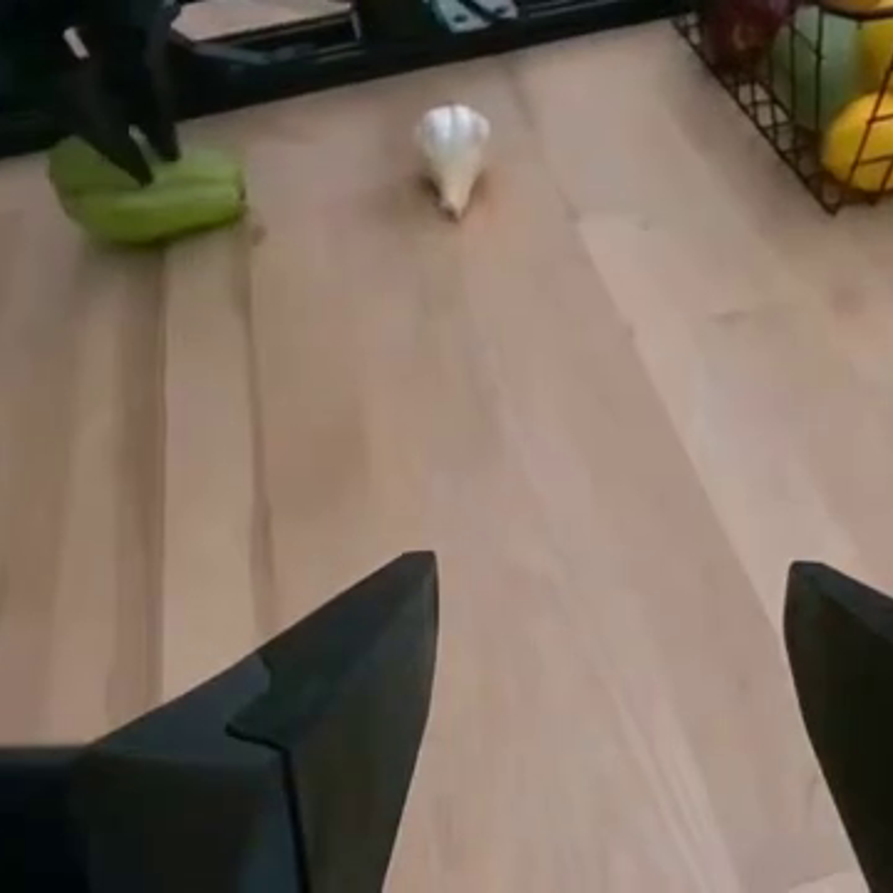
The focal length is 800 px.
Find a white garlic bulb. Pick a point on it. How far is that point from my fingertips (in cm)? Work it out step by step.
Where the fingertips would meet: at (622, 588), depth ≈ 10.9 cm
White garlic bulb: at (455, 127), depth ≈ 46.7 cm
Ahead = object depth - fingertip depth = 46.7 - 10.9 = 35.8 cm
Right of the fingertips ≈ -6.3 cm
Down from the fingertips ≈ -20.8 cm
Straight-line distance = sqrt(ahead^2 + right^2 + down^2) = sqrt(35.8^2 + (-6.3)^2 + (-20.8)^2) = 41.9 cm
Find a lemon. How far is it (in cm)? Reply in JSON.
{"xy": [884, 132], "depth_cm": 42.7}
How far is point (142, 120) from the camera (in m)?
0.436
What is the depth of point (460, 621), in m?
0.321
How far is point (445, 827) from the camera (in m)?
0.275
